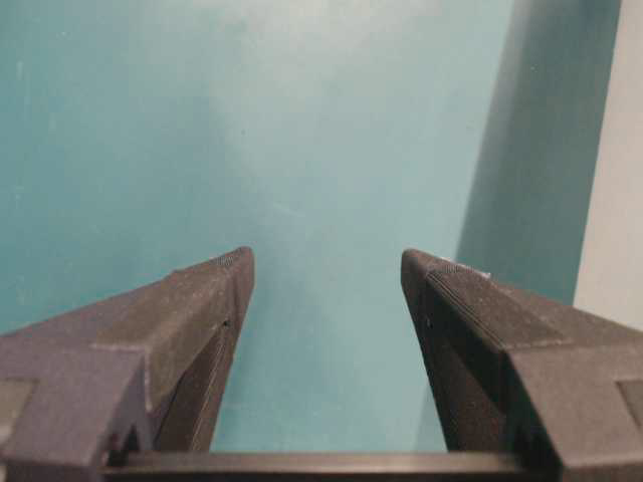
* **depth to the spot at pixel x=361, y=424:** 0.189 m
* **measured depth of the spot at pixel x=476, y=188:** 0.209 m
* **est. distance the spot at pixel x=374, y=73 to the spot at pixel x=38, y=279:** 0.128 m
